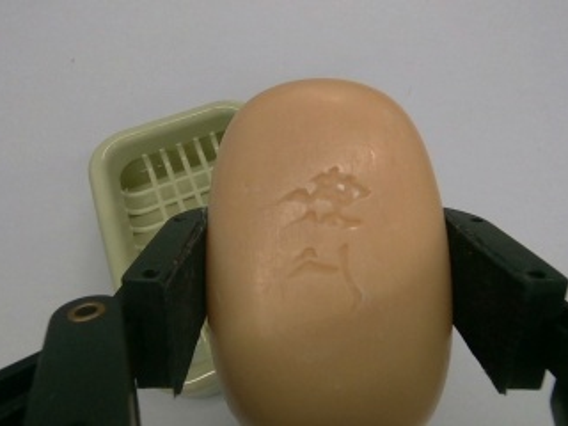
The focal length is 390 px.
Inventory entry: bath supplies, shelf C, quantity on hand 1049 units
Could you tell me how far apart the pale green soap dish at <146, 178> and the point at <132, 213> really are?
=> Roughly 0.021 meters.
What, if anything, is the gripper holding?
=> It is holding a tan oval bar that looks like soap.
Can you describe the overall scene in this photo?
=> A smooth, tan oval bar with a design pressed into its face is held up close to the camera between two dark gripper fingers. Behind it, a pale green dish with a slatted grid rests on a plain, light-coloured surface.
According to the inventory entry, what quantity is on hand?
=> The quantity on hand is 1049 units.
